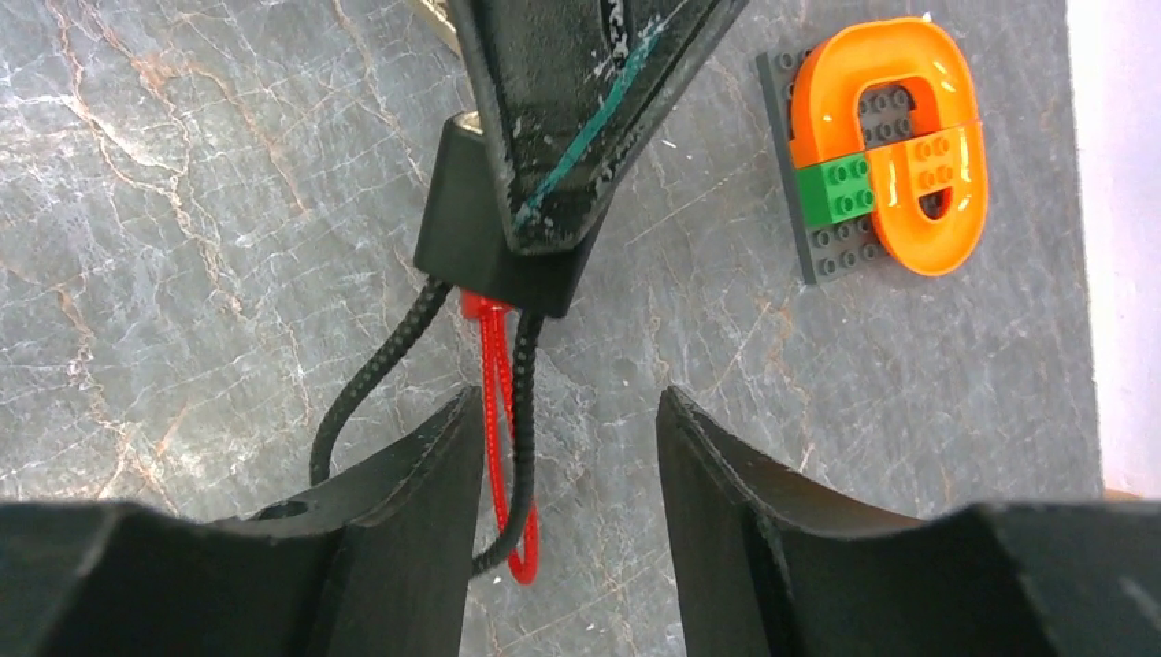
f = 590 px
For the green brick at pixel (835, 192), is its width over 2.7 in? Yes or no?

No.

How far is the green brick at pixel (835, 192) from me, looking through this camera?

Somewhere near 0.304 m.

